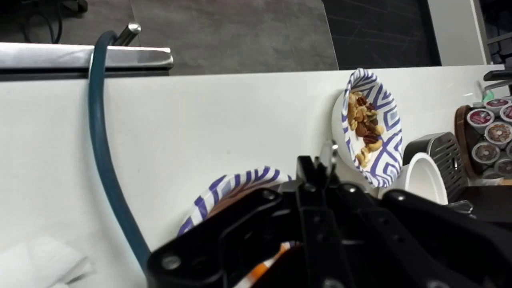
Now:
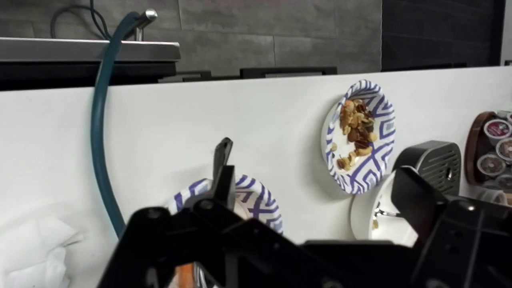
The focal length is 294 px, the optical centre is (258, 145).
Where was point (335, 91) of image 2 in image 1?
[334, 86]
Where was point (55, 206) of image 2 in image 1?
[49, 229]
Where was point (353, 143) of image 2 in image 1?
[362, 138]
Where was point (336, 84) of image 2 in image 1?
[333, 79]
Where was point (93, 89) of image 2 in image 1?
[86, 82]
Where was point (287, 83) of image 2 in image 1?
[289, 78]
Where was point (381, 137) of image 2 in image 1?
[388, 128]
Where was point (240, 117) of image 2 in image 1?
[250, 113]
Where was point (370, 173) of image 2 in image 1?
[388, 165]
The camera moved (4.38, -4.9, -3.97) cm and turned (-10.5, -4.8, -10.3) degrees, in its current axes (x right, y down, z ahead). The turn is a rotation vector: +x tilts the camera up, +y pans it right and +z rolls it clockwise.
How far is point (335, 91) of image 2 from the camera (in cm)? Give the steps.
Match in image 1: (334, 86)
Lens distortion: small
Without the rotation = (334, 86) rotated by (10.5, 4.8, 10.3) degrees = (381, 43)
Disparity in y = 43 - 91 = -48 px
Pixels from centre = 43 - 145 = -102 px
Depth = (focal length × move down - pixels from centre × move ahead) / disparity = (294 × (-4.9) - (-102) × (-3.97)) / (-48) = (-1440.6 - 404.94) / (-48) = -1845.54 / (-48) = 38.4 cm
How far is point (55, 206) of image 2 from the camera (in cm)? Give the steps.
Match in image 1: (49, 229)
Lens distortion: small
Without the rotation = (49, 229) rotated by (10.5, 4.8, 10.3) degrees = (82, 137)
Disparity in y = 137 - 206 = -69 px
Pixels from centre = 137 - 145 = -8 px
Depth = (focal length × move down - pixels from centre × move ahead) / disparity = (294 × (-4.9) - (-8) × (-3.97)) / (-69) = (-1440.6 - 31.76) / (-69) = -1472.36 / (-69) = 21.3 cm
